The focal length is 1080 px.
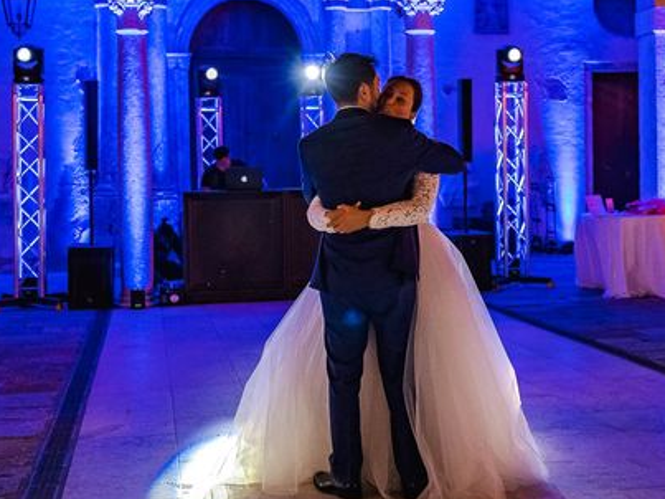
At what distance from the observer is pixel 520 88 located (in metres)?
11.1

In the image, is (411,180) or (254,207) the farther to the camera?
(254,207)

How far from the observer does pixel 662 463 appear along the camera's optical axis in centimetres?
446

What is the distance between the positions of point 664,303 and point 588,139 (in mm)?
5660

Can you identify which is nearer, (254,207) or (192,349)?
(192,349)

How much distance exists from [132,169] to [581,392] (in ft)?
17.7

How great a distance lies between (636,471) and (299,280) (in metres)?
6.25

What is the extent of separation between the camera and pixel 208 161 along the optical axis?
13233 mm

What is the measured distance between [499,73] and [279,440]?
751 cm

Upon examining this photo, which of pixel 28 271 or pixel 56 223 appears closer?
pixel 28 271

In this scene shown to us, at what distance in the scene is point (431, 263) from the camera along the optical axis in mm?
3990

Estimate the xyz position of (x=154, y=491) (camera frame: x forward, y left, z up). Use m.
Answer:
(4.23, 0.69, -0.93)

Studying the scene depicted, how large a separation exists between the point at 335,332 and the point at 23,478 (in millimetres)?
1568

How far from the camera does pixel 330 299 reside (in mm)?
3866

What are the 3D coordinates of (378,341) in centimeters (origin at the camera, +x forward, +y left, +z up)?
(389, -17, -33)

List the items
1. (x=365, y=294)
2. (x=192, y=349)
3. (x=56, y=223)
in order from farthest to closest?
1. (x=56, y=223)
2. (x=192, y=349)
3. (x=365, y=294)

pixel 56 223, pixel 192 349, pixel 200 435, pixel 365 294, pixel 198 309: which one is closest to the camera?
pixel 365 294

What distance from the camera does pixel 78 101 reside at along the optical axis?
43.7 ft

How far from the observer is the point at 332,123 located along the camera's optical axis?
12.5 feet

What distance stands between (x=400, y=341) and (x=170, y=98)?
10.2 m

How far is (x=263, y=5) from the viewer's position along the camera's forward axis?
14.2 m

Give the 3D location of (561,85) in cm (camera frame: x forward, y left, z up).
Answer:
(1472, -315, 225)

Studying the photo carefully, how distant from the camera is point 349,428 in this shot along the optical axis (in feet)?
12.8
